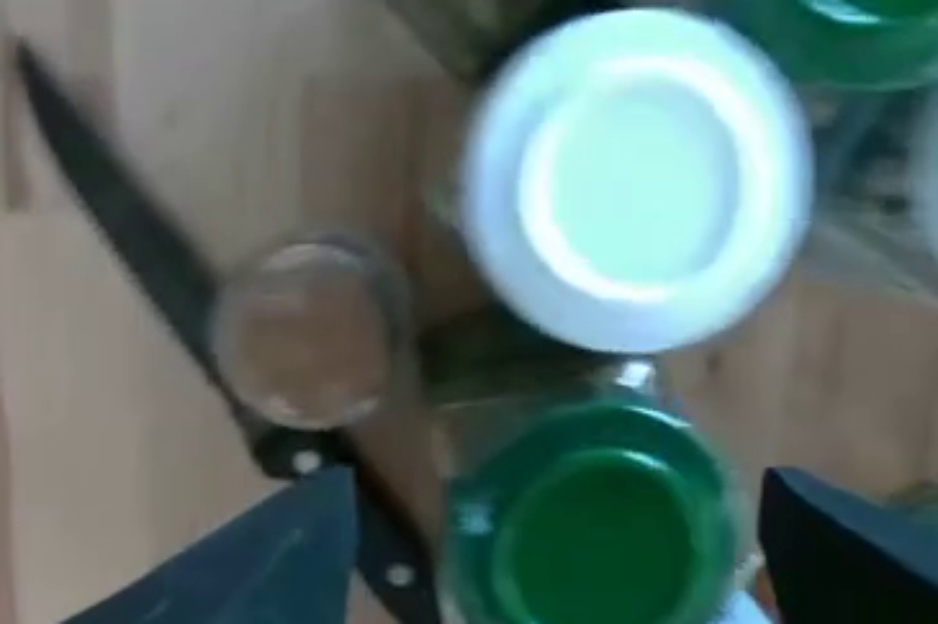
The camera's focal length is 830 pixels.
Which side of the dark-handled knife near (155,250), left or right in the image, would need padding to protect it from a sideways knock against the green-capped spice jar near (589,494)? right
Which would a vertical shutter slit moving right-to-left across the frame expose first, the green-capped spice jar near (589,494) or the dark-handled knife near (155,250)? the green-capped spice jar
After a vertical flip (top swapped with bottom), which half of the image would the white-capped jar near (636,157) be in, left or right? right
